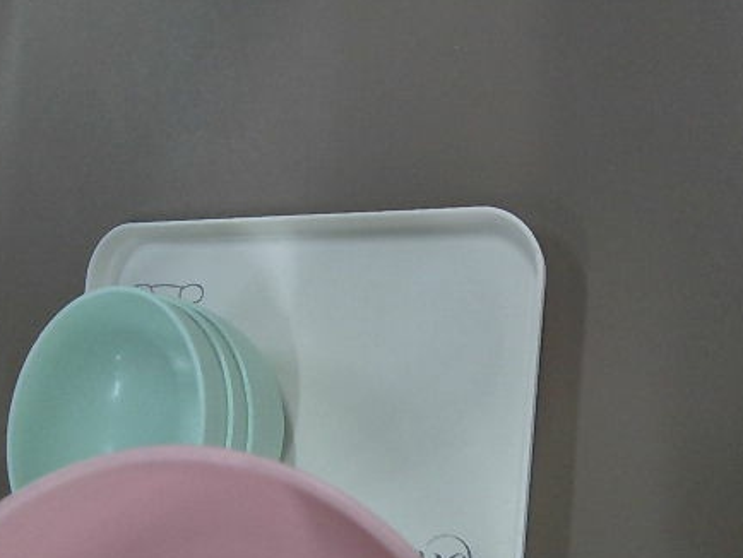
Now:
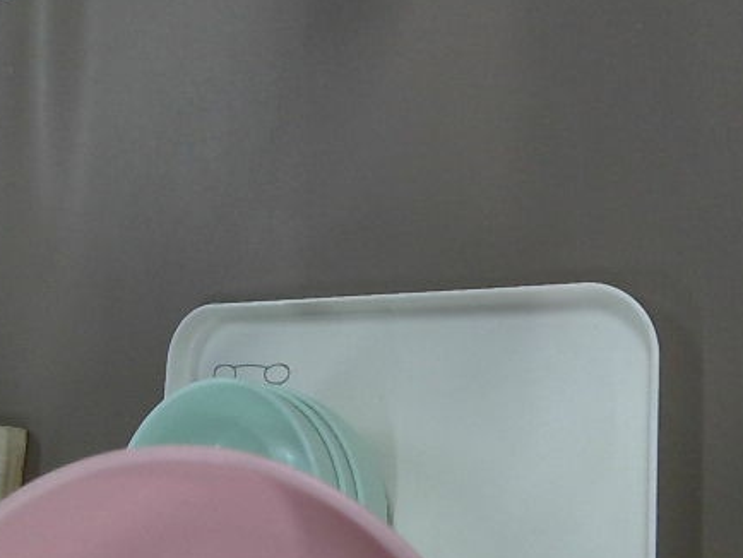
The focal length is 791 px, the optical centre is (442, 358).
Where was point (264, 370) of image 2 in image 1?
[179, 290]
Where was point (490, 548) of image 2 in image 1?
[381, 464]
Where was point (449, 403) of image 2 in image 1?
[350, 324]
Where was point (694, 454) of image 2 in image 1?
[572, 376]
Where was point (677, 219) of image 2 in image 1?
[571, 148]
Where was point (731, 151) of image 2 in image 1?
[626, 81]
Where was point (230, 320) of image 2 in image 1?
[149, 240]
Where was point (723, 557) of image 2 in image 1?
[592, 474]
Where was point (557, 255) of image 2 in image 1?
[458, 181]
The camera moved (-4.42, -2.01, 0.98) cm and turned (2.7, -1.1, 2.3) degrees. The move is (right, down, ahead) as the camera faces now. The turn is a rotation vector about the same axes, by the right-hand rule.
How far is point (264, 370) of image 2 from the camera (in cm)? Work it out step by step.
Match in image 1: (179, 290)
Lens distortion: small
Without the rotation = (179, 290) rotated by (-2.7, 1.1, -2.3) degrees = (195, 338)
Shift in x = 195 − 264 = -69 px
Pixels from centre = 195 − 442 = -247 px
Depth = (focal length × move right − pixels from centre × move ahead) / shift = (791 × (-4.42) − (-247) × 0.98) / (-69) = (-3496.22 − (-242.06)) / (-69) = -3254.16 / (-69) = 47.2 cm
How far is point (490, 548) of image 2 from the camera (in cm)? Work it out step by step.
Match in image 1: (381, 464)
Lens distortion: small
Without the rotation = (381, 464) rotated by (-2.7, 1.1, -2.3) degrees = (401, 504)
Shift in x = 401 − 490 = -89 px
Pixels from centre = 401 − 442 = -41 px
Depth = (focal length × move right − pixels from centre × move ahead) / shift = (791 × (-4.42) − (-41) × 0.98) / (-89) = (-3496.22 − (-40.18)) / (-89) = -3456.04 / (-89) = 38.8 cm
